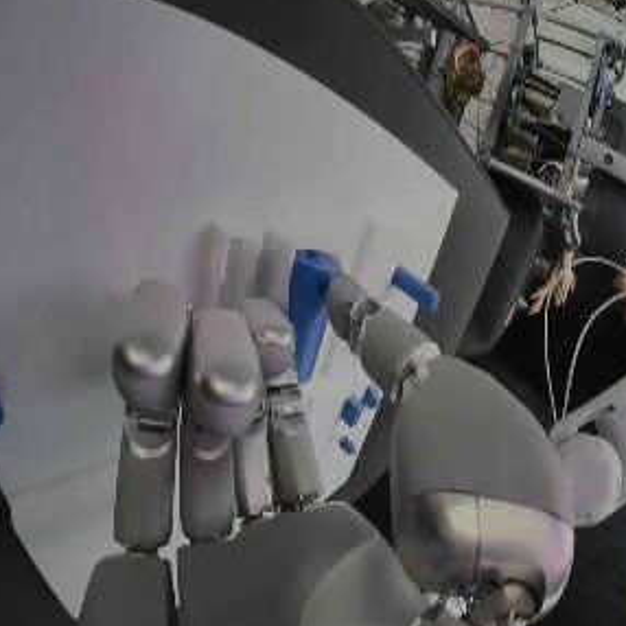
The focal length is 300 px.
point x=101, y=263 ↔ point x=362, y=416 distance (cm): 32
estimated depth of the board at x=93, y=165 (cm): 8
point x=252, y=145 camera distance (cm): 12
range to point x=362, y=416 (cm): 35
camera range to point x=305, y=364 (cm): 16
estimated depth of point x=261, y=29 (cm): 10
